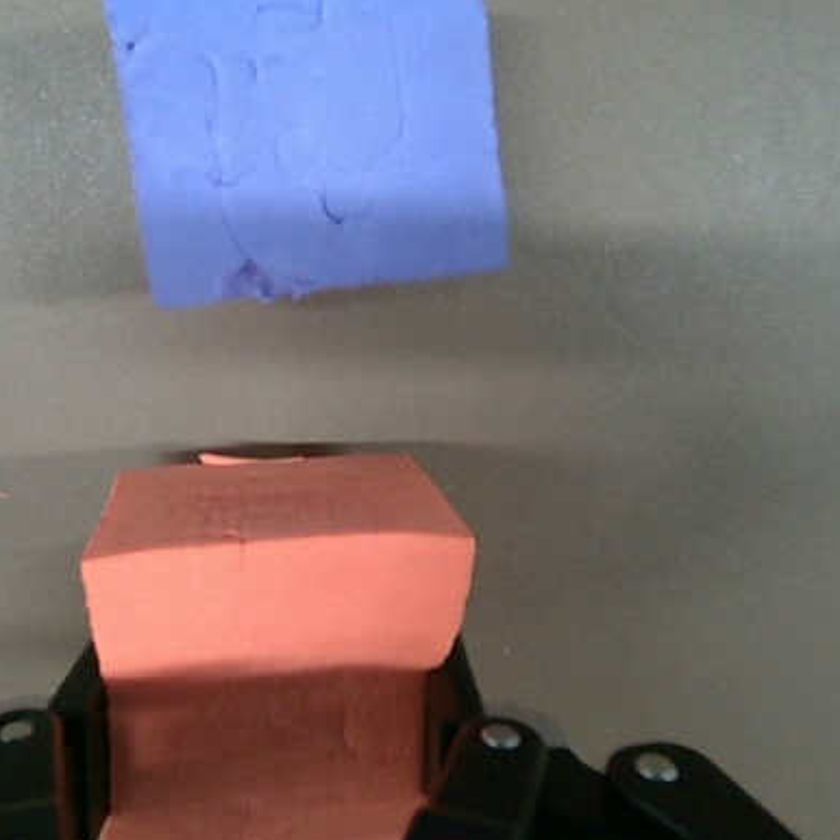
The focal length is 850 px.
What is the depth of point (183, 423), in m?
0.205
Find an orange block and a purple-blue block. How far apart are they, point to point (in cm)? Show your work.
Orange block: pixel (279, 571), depth: about 12.9 cm
Purple-blue block: pixel (305, 101), depth: about 13.8 cm
Gap across the image: about 7.5 cm
Depth gap = 13.8 - 12.9 = 0.9 cm
Distance = sqrt(gap across the image^2 + depth gap^2) = sqrt(7.5^2 + 0.9^2) = 7.6 cm
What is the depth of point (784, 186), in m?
0.205
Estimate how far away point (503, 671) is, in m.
0.222
